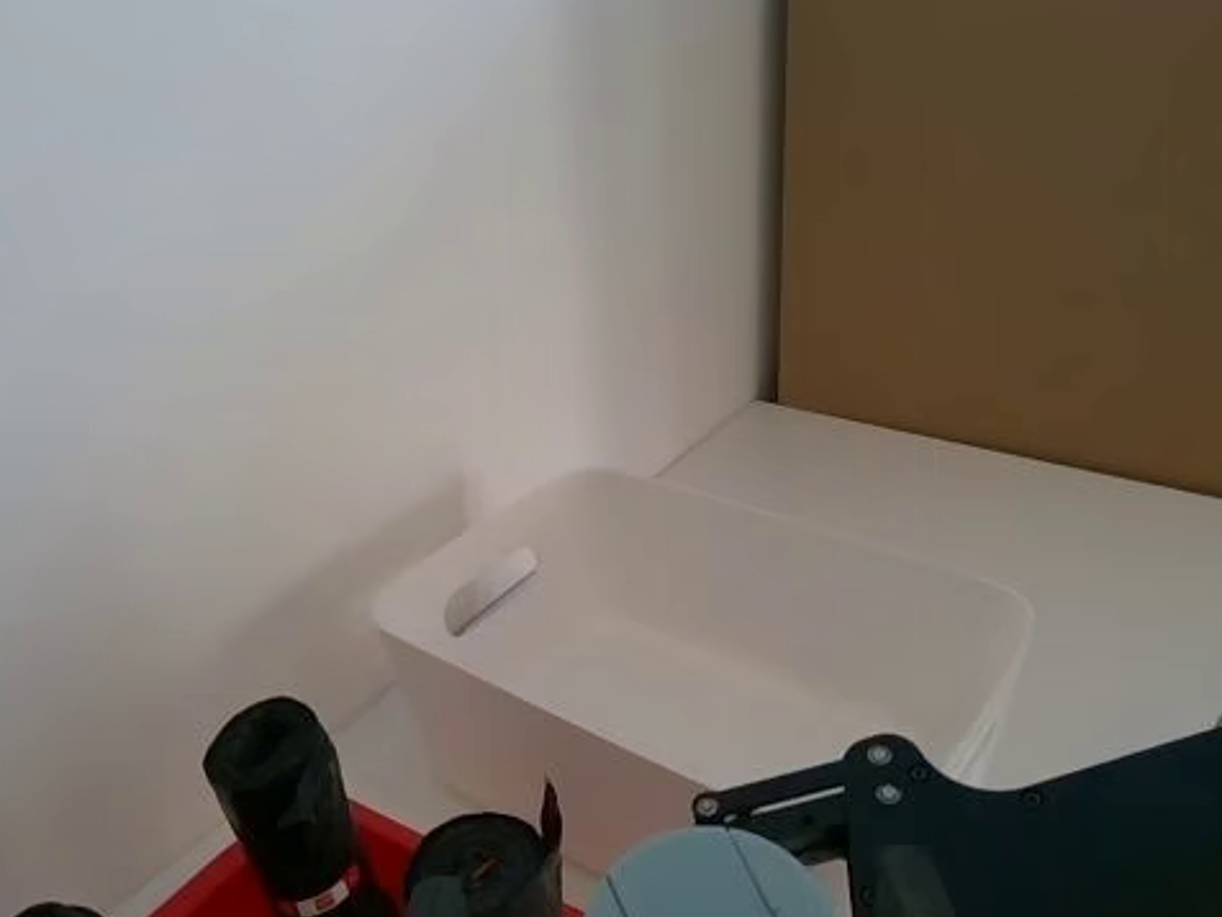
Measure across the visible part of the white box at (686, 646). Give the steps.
Physical size ≈ 29.7 cm
Opposite edges: (416, 714), (971, 576)
Size in the image = sqrt((971 - 416)^2 + (714 - 576)^2) = 572 px
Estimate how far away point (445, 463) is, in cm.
64.2
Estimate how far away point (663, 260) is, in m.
0.79
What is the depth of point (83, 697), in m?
0.47
